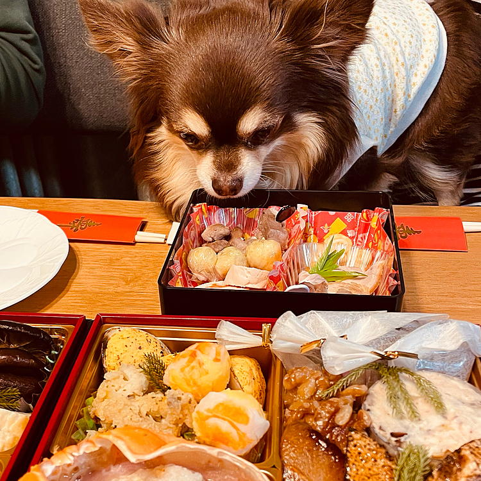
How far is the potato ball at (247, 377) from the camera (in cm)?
34.0
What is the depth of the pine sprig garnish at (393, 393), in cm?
32.0
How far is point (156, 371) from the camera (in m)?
0.337
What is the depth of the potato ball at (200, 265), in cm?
44.2
